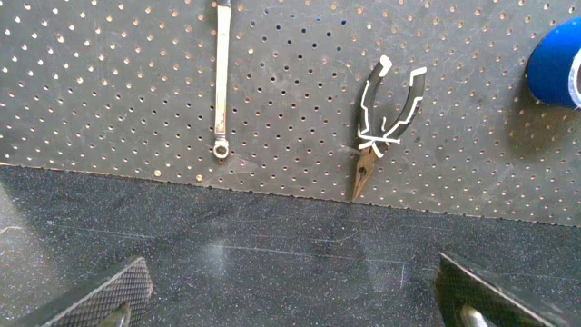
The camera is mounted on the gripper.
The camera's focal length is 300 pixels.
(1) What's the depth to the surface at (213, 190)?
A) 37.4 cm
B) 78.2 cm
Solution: A) 37.4 cm
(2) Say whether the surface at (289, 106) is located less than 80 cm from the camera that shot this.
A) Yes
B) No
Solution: A) Yes
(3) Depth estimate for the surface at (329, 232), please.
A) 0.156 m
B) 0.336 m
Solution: B) 0.336 m
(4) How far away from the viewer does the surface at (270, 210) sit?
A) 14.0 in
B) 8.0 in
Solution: A) 14.0 in
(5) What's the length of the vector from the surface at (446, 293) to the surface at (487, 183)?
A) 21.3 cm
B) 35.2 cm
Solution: B) 35.2 cm
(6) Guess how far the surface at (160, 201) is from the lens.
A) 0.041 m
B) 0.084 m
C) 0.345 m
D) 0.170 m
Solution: C) 0.345 m
